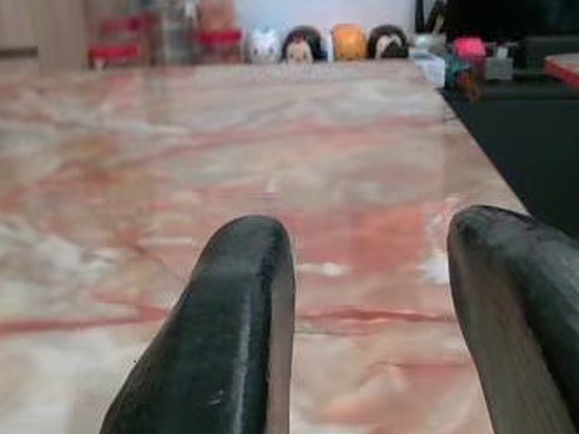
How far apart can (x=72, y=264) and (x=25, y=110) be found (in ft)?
1.494

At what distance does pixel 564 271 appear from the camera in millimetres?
74

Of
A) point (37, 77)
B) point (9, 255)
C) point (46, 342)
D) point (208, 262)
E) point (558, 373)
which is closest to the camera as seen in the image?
point (558, 373)

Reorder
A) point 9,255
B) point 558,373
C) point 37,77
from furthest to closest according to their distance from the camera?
point 37,77 → point 9,255 → point 558,373

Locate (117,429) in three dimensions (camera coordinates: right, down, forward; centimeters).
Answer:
(-1.5, 1.9, 6.4)

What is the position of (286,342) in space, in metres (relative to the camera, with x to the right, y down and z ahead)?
(0.000, 0.014, 0.080)

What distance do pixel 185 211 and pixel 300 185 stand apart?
9.2 centimetres

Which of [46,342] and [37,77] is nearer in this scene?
[46,342]

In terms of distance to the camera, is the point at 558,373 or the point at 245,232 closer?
the point at 558,373

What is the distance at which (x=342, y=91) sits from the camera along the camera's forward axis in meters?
0.834

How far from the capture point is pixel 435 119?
70.1cm

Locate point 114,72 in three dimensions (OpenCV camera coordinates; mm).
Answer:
(-252, -208, 1004)

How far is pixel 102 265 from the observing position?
42.0 centimetres

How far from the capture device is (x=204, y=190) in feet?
1.739

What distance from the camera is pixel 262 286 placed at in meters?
0.075

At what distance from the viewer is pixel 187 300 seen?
0.246 feet

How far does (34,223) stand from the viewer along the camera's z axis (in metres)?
0.485

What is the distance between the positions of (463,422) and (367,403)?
0.126 feet

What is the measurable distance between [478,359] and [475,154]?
1.694 ft

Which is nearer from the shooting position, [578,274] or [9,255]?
[578,274]

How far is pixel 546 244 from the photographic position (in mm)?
79

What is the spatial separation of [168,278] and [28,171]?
0.257 m

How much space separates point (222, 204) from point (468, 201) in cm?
17.2
